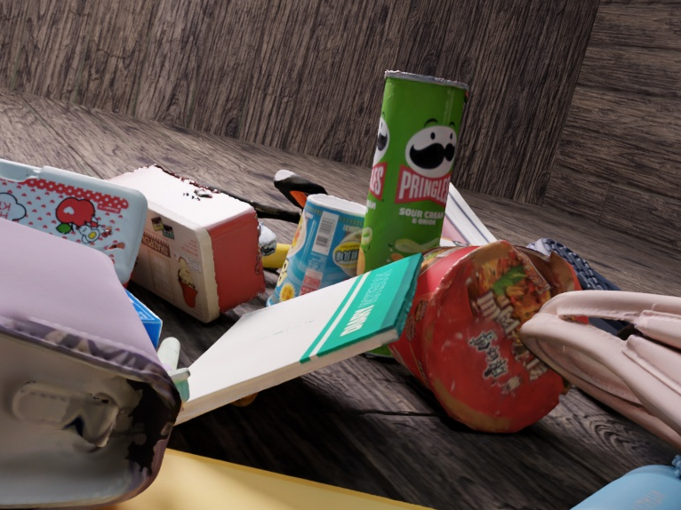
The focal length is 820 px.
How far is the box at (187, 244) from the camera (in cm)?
70.2
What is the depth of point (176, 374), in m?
0.461
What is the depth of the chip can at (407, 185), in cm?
69.1
